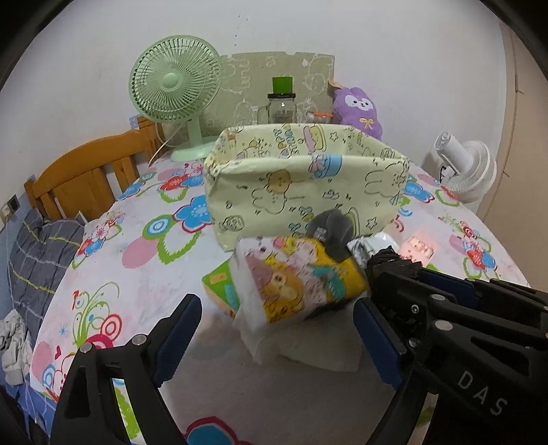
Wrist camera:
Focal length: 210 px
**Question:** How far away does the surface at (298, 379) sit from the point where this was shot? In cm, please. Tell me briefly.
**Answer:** The z-distance from the camera to the surface at (298, 379) is 12.2 cm.

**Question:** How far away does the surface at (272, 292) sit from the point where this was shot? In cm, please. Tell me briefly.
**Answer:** The z-distance from the camera to the surface at (272, 292) is 10.3 cm.

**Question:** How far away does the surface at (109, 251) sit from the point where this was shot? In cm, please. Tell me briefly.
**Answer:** The z-distance from the camera to the surface at (109, 251) is 22.5 cm.

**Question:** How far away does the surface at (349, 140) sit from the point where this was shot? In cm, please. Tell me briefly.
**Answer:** The z-distance from the camera to the surface at (349, 140) is 28.1 cm.

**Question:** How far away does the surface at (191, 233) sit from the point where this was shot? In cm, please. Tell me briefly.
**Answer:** The z-distance from the camera to the surface at (191, 233) is 24.6 cm.

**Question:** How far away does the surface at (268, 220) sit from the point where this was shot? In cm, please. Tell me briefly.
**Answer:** The z-distance from the camera to the surface at (268, 220) is 19.8 cm.

